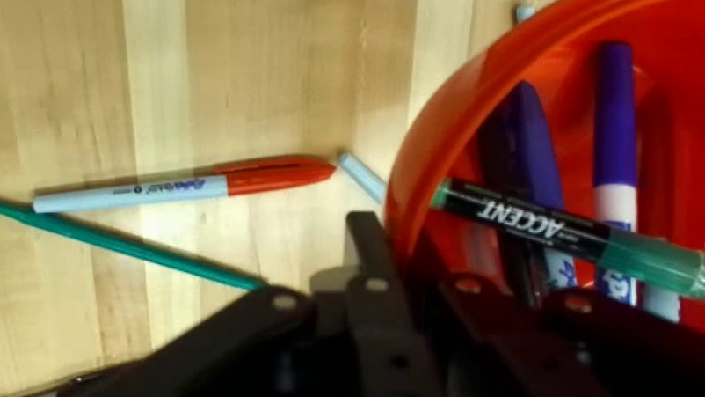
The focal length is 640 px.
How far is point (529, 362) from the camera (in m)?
0.096
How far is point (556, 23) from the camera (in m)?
0.143
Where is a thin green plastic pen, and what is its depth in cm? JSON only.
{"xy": [53, 224], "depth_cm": 30.7}
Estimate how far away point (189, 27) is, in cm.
28.8
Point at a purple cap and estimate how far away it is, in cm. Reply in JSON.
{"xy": [615, 127], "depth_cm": 18.5}
